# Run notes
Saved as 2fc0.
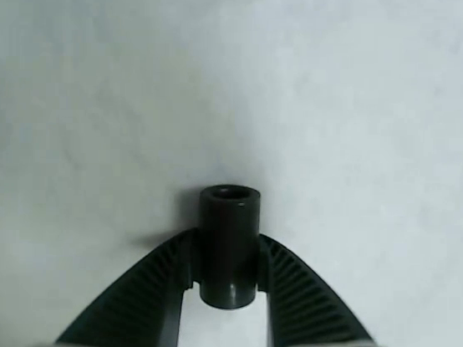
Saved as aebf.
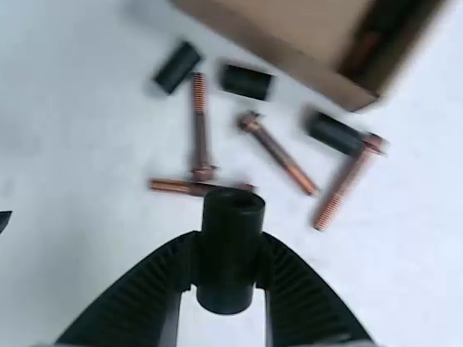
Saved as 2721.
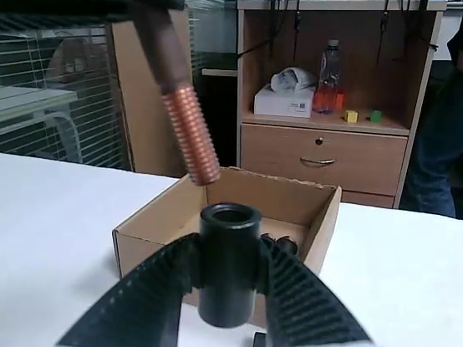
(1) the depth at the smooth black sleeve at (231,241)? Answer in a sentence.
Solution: The camera is separated from the smooth black sleeve at (231,241) by 12 cm.
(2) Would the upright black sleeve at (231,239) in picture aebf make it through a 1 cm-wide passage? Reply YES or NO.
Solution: NO
